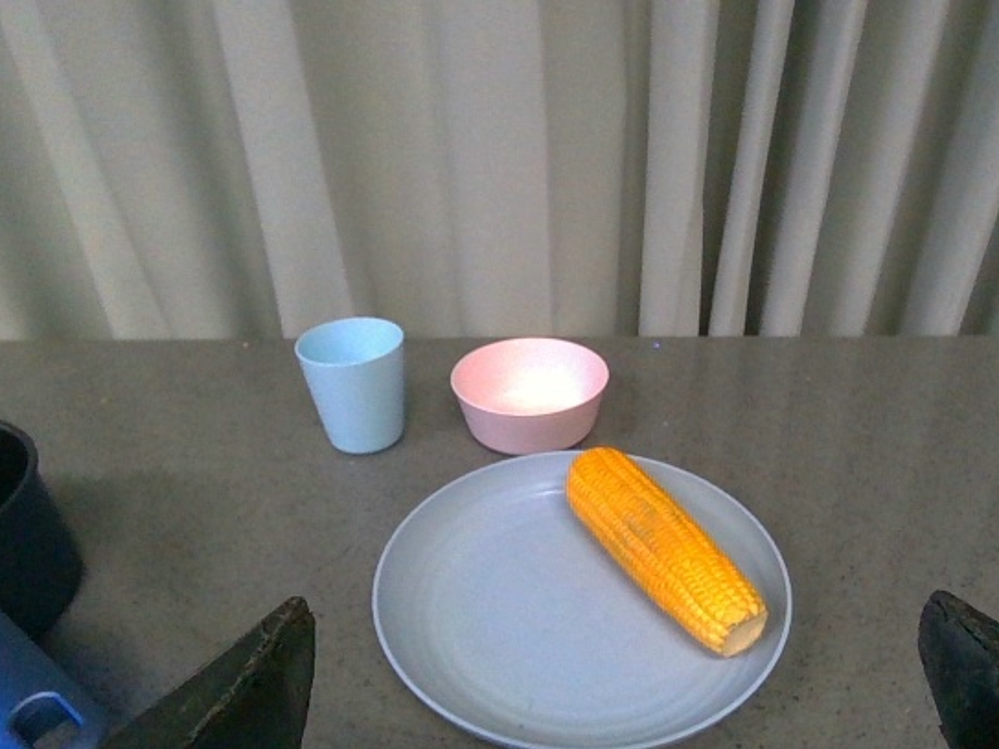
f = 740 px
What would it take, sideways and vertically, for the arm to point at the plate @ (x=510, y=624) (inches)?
The sideways and vertical offset from the gripper's axis to the plate is 1.3 inches left and 8.5 inches down.
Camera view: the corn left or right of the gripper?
Aligning the TCP with the corn requires a shift to the right.
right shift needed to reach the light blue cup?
no
